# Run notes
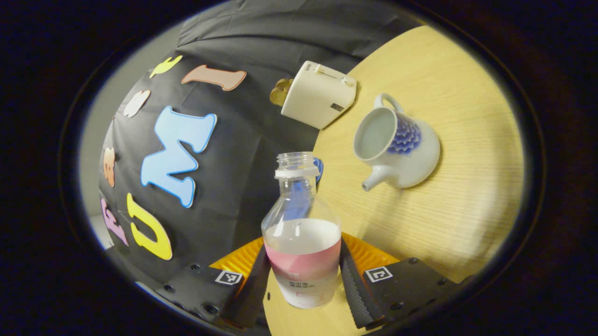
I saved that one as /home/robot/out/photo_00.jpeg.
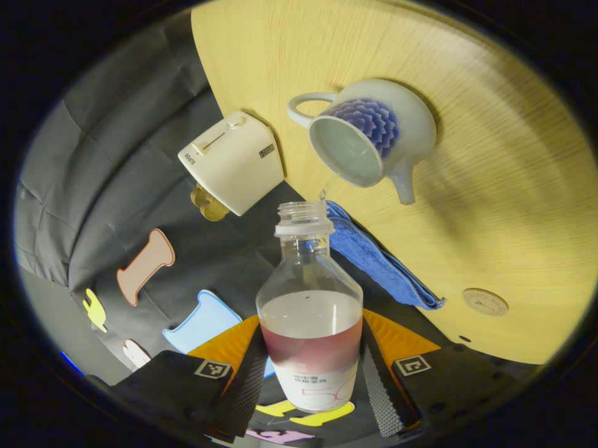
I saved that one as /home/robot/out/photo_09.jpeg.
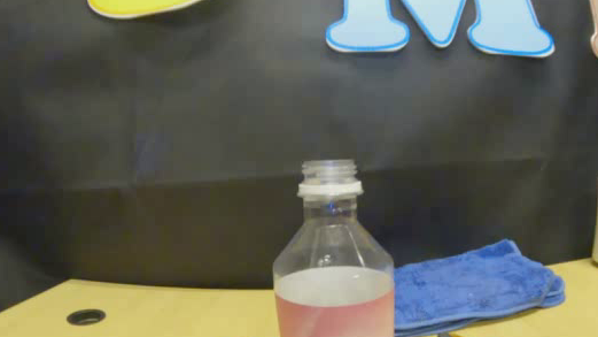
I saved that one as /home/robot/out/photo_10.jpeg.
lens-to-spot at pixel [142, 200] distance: 498 mm
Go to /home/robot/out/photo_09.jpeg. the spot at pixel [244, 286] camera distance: 468 mm
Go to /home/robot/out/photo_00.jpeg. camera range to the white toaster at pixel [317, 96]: 324 mm
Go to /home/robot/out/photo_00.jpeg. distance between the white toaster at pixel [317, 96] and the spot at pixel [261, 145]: 248 mm
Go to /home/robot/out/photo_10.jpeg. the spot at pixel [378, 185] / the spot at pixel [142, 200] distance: 335 mm
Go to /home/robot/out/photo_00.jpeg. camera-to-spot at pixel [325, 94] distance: 313 mm
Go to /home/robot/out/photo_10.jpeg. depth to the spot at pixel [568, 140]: 458 mm
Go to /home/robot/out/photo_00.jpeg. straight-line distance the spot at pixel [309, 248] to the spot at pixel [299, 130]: 465 mm
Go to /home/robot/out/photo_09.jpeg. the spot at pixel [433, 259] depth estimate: 220 mm
